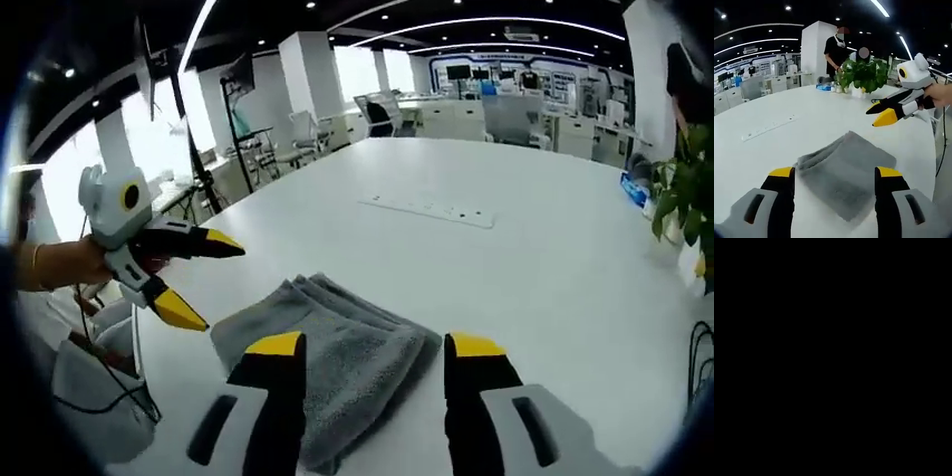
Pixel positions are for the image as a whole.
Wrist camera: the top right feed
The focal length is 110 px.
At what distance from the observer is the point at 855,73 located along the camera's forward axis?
63.2cm

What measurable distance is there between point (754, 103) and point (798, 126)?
0.560 m

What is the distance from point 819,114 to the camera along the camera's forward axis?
1.593 feet

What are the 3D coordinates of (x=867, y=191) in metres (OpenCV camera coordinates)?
(0.068, 0.147, 0.168)

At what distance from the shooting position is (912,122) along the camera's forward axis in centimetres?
45.4

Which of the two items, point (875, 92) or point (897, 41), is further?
point (897, 41)

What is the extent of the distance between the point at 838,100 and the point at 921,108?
53.5 cm

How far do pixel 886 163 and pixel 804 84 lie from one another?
3.605m

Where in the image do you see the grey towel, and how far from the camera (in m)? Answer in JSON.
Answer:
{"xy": [845, 171], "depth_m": 0.214}

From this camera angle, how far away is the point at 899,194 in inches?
1.91

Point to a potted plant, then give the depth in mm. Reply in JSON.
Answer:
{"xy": [864, 74], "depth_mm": 621}

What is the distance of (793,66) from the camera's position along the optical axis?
278.3cm

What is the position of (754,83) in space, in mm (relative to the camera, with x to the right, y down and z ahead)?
(-1687, -765, 1677)

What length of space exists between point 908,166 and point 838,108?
420mm

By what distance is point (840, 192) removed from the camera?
6.63 inches

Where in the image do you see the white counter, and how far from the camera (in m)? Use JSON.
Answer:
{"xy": [758, 148], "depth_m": 0.266}

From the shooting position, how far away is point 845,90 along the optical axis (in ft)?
2.686

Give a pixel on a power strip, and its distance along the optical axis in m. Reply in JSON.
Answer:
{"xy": [766, 127], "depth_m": 0.370}

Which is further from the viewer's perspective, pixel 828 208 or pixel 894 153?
pixel 894 153

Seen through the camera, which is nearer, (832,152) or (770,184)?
(770,184)

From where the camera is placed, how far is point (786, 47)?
16.065 ft
